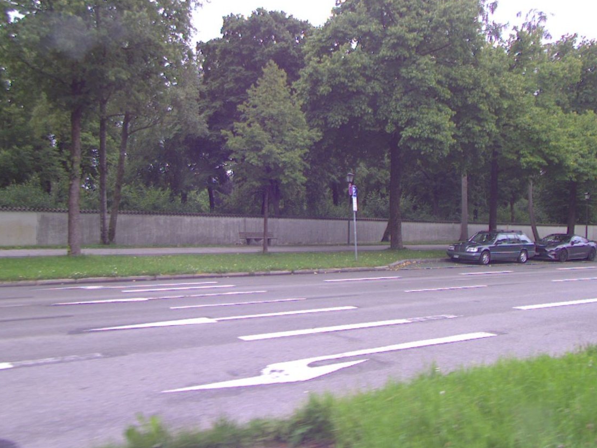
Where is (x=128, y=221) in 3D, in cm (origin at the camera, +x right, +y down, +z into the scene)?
(-967, -13, 2940)

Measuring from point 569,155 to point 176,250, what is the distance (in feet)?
64.8

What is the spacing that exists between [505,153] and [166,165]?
852 inches

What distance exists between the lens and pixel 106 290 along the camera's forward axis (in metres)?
11.2

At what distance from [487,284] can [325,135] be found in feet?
40.1

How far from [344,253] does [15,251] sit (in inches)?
499

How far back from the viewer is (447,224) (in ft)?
150

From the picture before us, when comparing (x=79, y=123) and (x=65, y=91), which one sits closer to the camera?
(x=65, y=91)

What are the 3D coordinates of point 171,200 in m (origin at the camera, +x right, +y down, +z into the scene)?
(-7.85, -1.37, 32.13)

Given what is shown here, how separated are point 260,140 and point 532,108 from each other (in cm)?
1391

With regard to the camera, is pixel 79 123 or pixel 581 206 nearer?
pixel 79 123

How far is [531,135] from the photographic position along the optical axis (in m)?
27.5

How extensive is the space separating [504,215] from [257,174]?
40261 mm

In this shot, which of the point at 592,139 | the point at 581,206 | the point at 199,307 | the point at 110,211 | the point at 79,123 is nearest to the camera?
the point at 199,307

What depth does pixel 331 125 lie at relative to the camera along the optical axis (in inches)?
951

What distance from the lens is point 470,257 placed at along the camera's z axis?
2538cm

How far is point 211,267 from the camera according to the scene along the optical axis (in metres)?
16.7

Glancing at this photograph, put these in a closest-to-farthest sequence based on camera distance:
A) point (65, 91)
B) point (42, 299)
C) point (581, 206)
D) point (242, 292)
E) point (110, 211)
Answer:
1. point (42, 299)
2. point (242, 292)
3. point (65, 91)
4. point (110, 211)
5. point (581, 206)

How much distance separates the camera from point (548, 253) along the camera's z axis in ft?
91.0

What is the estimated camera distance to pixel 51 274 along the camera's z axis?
45.4ft

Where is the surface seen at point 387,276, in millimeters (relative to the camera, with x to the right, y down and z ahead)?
(2535, 1454, 15607)

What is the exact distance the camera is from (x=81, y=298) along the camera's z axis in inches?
391

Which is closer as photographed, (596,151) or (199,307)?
(199,307)
